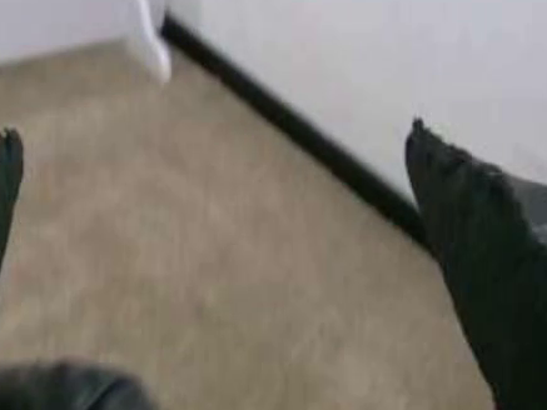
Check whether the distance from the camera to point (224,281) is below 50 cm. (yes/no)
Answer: No.
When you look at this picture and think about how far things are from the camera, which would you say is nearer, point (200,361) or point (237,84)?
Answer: point (200,361)
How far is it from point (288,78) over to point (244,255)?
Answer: 32.9 cm or so.
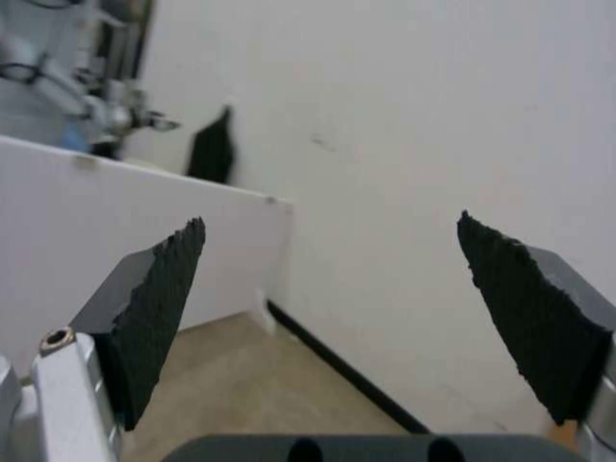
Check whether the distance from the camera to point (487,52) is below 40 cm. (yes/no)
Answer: No.
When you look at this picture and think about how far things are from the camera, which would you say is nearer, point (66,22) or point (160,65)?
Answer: point (66,22)
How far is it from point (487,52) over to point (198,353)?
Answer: 123.1 cm or so.
